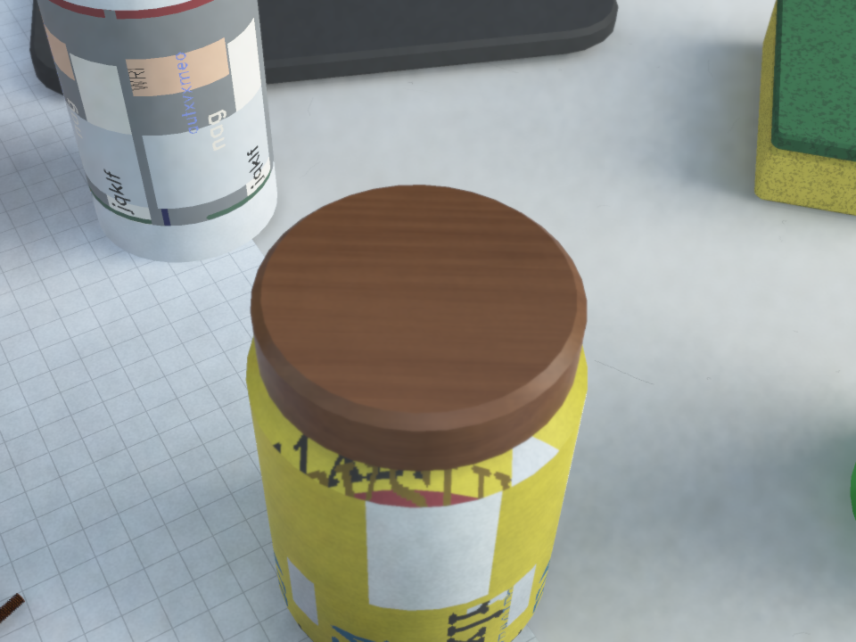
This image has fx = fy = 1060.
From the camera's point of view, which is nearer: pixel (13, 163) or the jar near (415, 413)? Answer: That's the jar near (415, 413).
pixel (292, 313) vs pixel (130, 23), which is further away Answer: pixel (130, 23)
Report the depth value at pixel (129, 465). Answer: The depth is 26.9 cm.
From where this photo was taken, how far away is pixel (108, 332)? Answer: 29.9 cm, roughly.
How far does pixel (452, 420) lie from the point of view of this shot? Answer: Its depth is about 16.5 cm.
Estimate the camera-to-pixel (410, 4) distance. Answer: The camera is 40.0 cm from pixel (410, 4).
